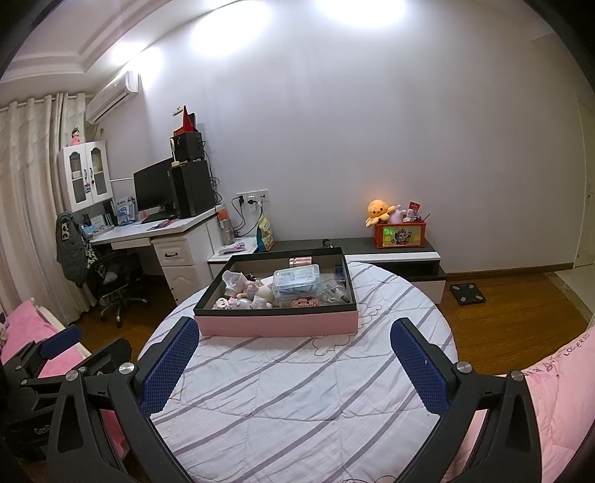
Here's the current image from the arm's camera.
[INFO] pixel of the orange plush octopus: (379, 212)
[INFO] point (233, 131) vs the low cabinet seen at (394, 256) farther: Point (233, 131).
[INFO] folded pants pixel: Not in the image.
